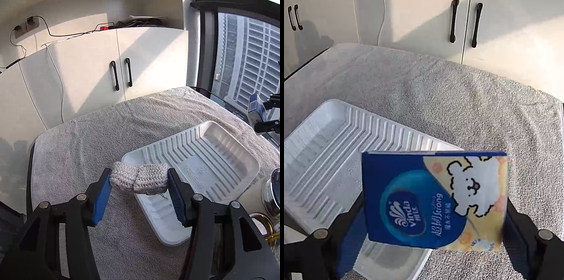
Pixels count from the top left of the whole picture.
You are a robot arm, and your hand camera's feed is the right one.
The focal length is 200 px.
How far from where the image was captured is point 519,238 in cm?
7.2

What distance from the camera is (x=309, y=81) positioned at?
1.445 feet

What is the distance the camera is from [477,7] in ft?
1.333

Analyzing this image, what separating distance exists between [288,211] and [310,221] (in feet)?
0.107

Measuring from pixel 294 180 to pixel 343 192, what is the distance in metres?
0.092

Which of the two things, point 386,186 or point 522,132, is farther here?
point 522,132

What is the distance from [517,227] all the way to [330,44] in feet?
2.884

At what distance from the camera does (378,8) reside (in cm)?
52.2

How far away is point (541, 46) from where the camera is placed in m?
0.409

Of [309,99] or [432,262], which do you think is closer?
[432,262]

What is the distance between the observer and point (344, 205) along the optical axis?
0.249 meters

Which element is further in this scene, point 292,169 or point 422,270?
point 292,169

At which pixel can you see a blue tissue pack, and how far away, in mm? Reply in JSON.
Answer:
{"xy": [436, 200], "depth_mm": 91}

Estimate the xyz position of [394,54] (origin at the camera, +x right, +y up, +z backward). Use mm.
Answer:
(-80, 230, -508)

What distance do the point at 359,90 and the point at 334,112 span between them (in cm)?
9.0

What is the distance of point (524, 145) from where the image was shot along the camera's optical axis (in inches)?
12.36

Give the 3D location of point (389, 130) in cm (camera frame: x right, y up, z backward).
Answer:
(-5.3, 1.5, -30.6)

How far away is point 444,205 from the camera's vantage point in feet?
0.295
